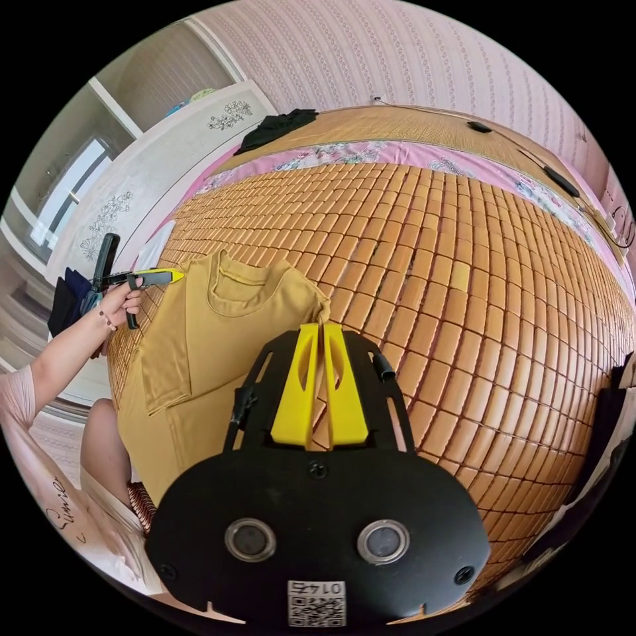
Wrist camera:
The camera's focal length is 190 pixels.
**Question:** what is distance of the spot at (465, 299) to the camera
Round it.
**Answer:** 0.17 m from the camera.

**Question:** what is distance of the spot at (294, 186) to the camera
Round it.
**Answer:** 0.38 m from the camera.

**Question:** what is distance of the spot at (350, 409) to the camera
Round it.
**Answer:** 0.07 m from the camera.

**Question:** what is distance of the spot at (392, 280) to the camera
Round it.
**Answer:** 0.21 m from the camera.

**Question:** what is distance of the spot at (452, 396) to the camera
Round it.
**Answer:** 0.15 m from the camera.

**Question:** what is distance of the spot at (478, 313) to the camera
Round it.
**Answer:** 0.16 m from the camera.

